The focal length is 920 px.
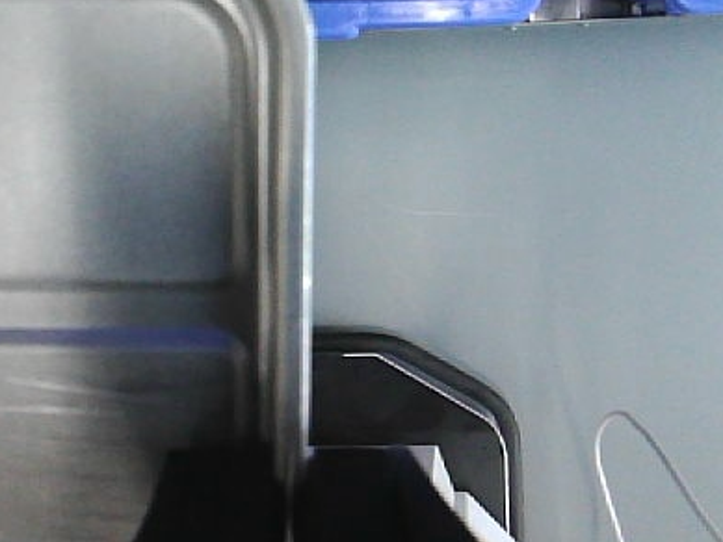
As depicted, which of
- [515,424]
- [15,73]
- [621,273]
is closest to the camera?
[15,73]

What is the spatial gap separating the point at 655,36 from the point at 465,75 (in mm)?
373

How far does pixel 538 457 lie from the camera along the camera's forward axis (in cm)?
127.3

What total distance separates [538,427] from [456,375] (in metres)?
0.155

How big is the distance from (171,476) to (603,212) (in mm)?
853

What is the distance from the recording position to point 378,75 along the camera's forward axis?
1.155 m

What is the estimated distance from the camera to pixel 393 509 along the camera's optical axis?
104mm

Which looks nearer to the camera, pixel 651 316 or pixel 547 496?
pixel 651 316

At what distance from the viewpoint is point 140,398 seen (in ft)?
0.399

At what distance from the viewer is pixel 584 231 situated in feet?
3.053

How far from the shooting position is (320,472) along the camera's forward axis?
113mm

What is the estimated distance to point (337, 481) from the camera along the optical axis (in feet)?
0.362

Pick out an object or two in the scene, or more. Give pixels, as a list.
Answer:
- thin wire (690,498)

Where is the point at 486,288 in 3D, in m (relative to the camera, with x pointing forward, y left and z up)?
(0.926, -0.123, -0.017)

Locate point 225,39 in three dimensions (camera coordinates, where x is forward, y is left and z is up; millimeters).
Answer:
(116, 17, 30)

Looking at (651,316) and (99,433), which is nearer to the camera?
(99,433)

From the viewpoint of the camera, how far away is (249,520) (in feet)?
0.336
